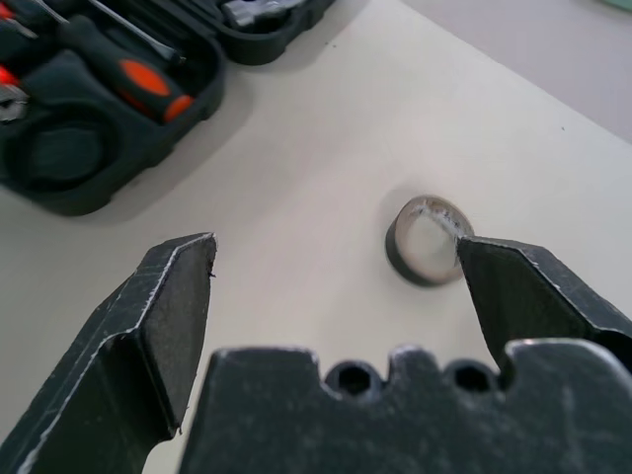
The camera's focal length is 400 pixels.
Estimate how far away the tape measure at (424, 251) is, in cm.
23.8
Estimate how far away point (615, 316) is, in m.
0.06
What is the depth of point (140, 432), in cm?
6.3
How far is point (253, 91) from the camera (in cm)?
26.2
